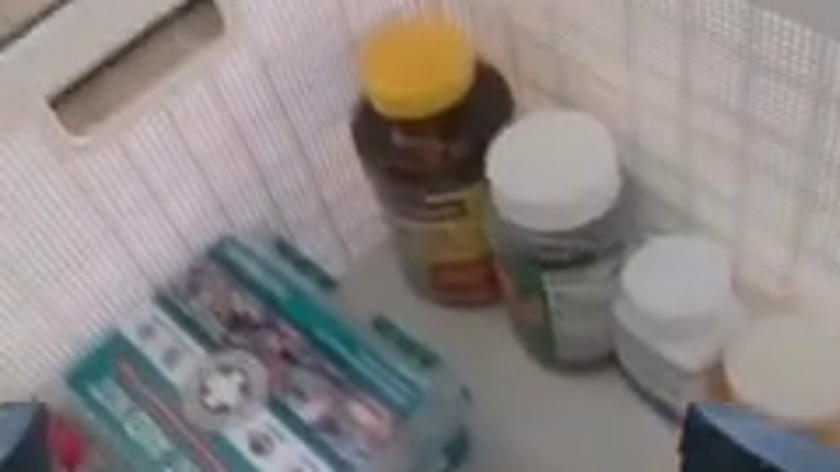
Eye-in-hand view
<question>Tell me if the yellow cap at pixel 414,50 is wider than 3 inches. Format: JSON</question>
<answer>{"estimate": false}</answer>
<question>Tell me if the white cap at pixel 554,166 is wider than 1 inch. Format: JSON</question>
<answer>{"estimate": true}</answer>
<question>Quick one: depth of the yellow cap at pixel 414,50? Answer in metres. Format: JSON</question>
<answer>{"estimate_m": 0.477}</answer>
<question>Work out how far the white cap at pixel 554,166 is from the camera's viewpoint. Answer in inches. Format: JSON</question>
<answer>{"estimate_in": 17.5}</answer>
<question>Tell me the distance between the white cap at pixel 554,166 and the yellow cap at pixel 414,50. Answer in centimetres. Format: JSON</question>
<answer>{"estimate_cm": 7.9}</answer>
